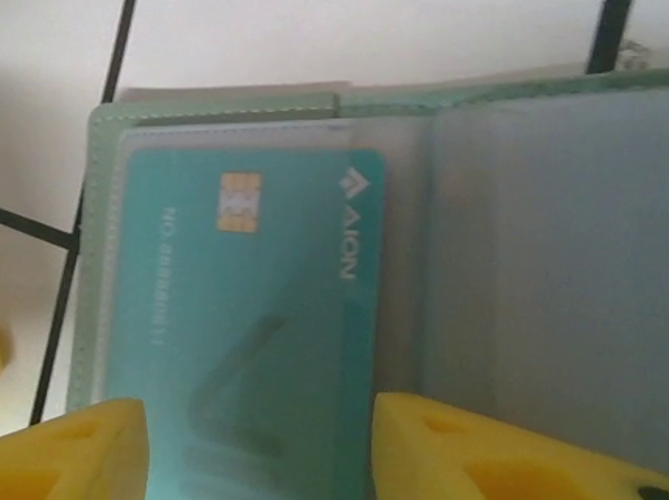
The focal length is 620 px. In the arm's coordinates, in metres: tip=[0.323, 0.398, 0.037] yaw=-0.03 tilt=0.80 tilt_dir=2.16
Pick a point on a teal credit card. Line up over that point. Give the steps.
Teal credit card: at (244, 276)
Going straight down, the gripper lands at: (298, 414)
Gap right in the image ≈ -0.010 m
Gap up in the image ≈ 0.024 m
Image right, in the arm's axes = (cos(yaw), sin(yaw)) = (cos(-0.03), sin(-0.03)) = (1.000, -0.030)
Image up, in the arm's axes = (-sin(yaw), cos(yaw)) = (0.030, 1.000)
Move = gap right · image right + gap up · image up = -0.010 · (1.000, -0.030) + 0.024 · (0.030, 1.000) = (-0.009, 0.024) m
Target = tip + move = (0.323, 0.398) + (-0.009, 0.024) = (0.314, 0.422) m
Length of the move = √((-0.009)² + 0.024²) = 0.026 m
Lined up already (within 0.02 m)? 0.026 ≥ 0.02, so no
